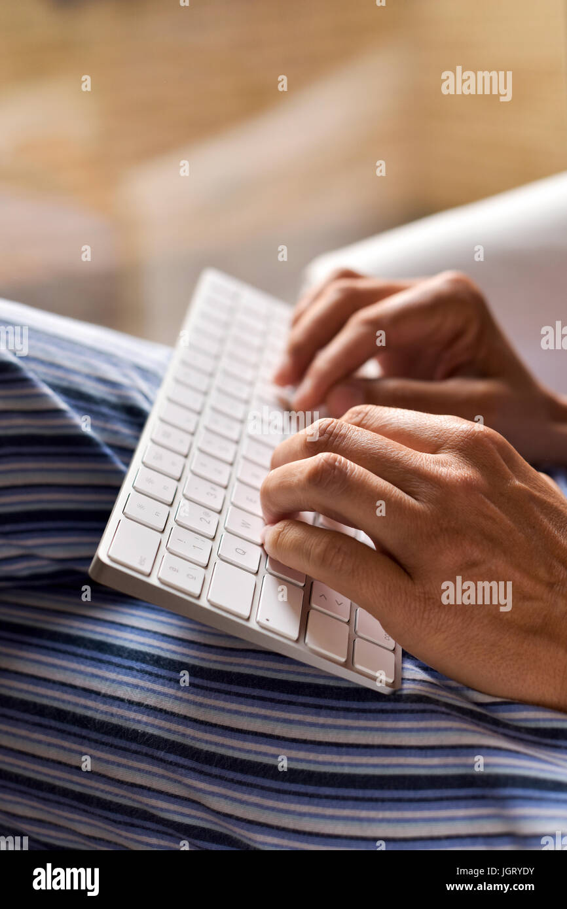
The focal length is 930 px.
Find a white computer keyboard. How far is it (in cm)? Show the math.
Position in the image: (220, 498)
Endpoints: (202, 276), (271, 647)
Size in pixels = √((271 − 202)² + (647 − 276)²) = 377 px
Physical size ≈ 15.4 cm
Depth = focal length × physical size / size in pixels = 930 × 15.4 / 377 = 38.0 cm
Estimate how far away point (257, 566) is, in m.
0.375
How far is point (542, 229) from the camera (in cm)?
52.7
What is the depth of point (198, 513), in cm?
38.5
